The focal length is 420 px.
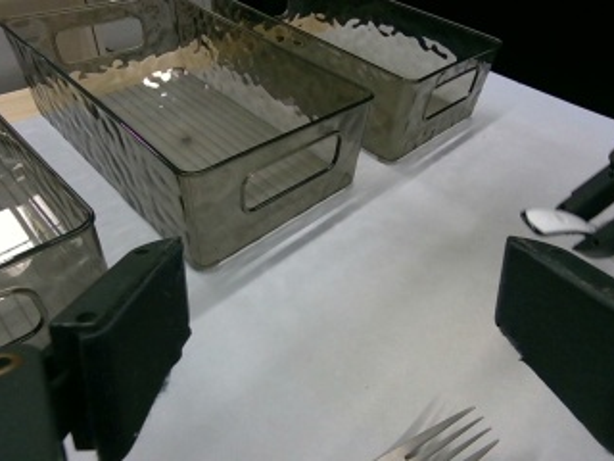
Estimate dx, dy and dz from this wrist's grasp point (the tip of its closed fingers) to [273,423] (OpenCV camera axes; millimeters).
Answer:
(-27, 85, 86)

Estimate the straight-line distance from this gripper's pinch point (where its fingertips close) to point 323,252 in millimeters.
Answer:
168

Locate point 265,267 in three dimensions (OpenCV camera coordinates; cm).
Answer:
(-2.6, 2.4, 26.7)

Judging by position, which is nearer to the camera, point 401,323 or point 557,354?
point 557,354

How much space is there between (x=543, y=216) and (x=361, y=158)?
0.602 feet

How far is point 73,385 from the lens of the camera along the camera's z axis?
0.06 m

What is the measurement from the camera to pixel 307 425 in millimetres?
200

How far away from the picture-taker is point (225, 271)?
26.2cm

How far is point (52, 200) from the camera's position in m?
0.23

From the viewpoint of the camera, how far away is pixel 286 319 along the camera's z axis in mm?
241

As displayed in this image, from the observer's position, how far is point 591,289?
0.07 m

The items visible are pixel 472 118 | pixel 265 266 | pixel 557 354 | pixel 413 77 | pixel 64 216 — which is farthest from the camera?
pixel 413 77

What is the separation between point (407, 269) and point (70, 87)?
0.25 meters

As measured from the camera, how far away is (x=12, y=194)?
0.29 m

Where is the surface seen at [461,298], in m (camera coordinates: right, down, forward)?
(0.098, 0.043, 0.263)

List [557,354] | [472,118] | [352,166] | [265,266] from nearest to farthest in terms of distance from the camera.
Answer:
[557,354]
[265,266]
[352,166]
[472,118]

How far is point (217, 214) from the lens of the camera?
23.6 cm

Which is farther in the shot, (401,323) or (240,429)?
(401,323)

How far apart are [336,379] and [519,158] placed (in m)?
0.29

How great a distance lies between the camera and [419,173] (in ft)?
1.17

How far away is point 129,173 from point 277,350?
0.475 ft

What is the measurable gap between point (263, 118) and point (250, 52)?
0.188 feet

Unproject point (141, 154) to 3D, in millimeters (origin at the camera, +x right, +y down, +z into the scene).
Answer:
(-93, -43, 234)

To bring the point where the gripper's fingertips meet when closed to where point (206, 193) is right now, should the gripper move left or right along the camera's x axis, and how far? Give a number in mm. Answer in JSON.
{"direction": "left", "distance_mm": 63}

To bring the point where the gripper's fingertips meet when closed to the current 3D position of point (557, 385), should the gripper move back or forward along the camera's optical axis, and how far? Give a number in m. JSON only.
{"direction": "back", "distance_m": 0.035}

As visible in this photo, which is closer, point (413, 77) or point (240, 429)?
point (240, 429)

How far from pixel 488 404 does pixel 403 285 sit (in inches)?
3.25
